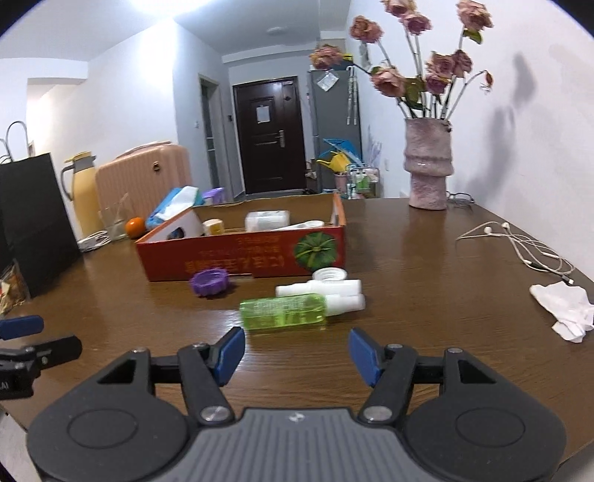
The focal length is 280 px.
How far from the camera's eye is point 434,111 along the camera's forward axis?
20.78 inches

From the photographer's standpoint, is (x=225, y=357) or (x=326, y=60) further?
(x=326, y=60)

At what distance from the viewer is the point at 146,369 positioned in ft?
0.23

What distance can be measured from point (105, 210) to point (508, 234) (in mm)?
1023

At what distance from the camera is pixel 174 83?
91.58 inches

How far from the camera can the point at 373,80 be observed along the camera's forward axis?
0.45 m

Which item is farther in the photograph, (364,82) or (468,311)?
(364,82)

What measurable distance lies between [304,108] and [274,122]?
0.60 m

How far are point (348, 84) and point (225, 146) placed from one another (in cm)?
228.9

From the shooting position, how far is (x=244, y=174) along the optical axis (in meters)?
4.87

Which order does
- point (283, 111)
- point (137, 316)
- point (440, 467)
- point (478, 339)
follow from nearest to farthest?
point (440, 467) → point (478, 339) → point (137, 316) → point (283, 111)

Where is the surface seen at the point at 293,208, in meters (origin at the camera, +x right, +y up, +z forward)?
(-0.011, 0.125, 0.572)

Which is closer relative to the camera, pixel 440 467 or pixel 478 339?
pixel 440 467

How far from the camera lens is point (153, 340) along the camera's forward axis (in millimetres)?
284

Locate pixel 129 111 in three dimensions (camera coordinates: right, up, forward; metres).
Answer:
(-1.967, 1.815, 2.377)

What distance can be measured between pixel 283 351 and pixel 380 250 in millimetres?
270

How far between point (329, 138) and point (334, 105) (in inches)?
16.11

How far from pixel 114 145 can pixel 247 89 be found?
2.70 m

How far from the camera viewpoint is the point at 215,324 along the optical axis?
1.007ft

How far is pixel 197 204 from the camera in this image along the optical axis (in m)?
0.64

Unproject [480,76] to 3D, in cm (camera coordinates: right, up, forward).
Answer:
(50.9, 53.7, 50.2)

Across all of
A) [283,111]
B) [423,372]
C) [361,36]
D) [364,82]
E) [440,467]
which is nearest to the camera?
[440,467]

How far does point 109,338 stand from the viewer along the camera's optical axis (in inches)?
11.31
